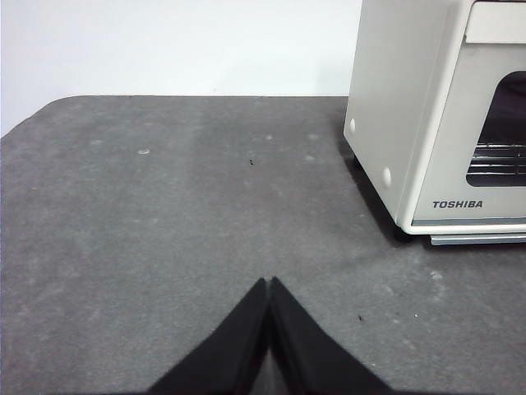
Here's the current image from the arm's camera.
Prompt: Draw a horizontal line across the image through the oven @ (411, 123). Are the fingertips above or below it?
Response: below

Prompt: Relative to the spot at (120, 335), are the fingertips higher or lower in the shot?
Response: higher

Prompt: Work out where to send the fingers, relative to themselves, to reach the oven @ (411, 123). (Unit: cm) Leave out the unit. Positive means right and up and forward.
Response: (10.8, 2.4, 18.4)

